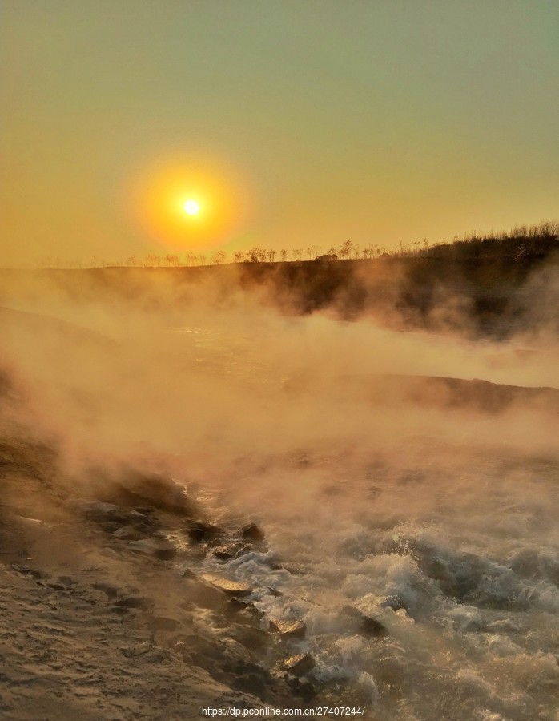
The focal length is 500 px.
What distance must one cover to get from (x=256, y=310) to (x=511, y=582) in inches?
1064

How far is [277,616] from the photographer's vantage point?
13.6ft

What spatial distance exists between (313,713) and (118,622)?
143 cm

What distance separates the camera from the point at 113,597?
374cm

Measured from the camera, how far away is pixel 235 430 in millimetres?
9219

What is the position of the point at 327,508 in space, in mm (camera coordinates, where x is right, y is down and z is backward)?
(593, 1839, -6230)

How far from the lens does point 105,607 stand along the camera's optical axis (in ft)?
11.8

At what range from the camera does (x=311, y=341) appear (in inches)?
765

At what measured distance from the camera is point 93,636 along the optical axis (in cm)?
322

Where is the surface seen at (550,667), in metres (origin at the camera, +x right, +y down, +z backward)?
(1.99, 2.25, -3.67)

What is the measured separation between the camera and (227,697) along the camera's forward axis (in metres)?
2.93

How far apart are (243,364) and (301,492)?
8.05 metres

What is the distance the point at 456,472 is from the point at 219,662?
15.9 feet

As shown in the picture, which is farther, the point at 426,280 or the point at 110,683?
the point at 426,280

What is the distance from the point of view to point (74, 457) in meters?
6.65

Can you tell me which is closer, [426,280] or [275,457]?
[275,457]

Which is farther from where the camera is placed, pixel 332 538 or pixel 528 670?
pixel 332 538

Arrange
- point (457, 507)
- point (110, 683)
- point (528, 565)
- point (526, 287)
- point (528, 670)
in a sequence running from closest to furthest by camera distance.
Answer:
point (110, 683), point (528, 670), point (528, 565), point (457, 507), point (526, 287)

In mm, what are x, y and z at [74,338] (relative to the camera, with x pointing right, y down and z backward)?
(-5358, -577, -13109)

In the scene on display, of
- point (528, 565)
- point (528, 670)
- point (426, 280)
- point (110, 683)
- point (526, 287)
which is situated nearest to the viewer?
point (110, 683)

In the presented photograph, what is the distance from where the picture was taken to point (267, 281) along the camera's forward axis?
37750mm

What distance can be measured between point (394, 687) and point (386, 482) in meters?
3.57

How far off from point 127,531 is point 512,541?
160 inches
